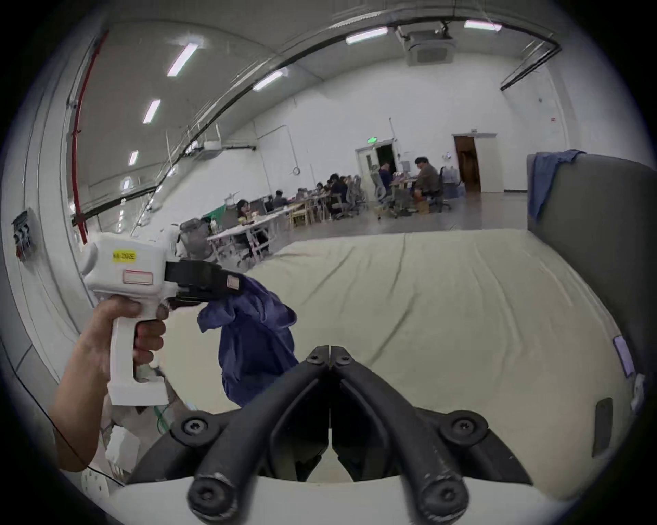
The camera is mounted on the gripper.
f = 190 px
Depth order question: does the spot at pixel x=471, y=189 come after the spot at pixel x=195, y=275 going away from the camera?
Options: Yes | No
Yes
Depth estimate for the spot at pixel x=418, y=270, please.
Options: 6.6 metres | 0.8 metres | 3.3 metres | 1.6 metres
0.8 metres
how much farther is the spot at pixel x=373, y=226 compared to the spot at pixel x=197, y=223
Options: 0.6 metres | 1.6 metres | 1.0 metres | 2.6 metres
1.0 metres
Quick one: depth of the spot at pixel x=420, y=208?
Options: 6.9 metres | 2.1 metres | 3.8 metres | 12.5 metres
3.8 metres
